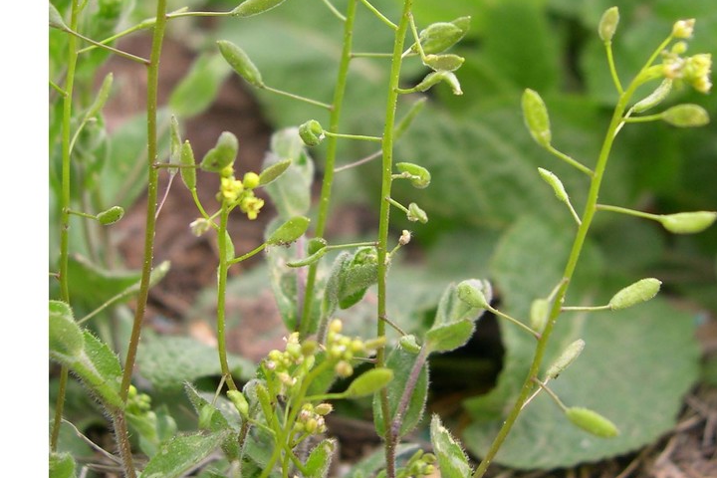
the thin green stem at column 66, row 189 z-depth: 7 inches
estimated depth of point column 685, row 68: 6 inches
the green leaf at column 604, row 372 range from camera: 9 inches
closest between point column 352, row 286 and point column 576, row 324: point column 352, row 286
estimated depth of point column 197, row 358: 8 inches
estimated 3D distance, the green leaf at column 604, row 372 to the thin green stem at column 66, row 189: 4 inches
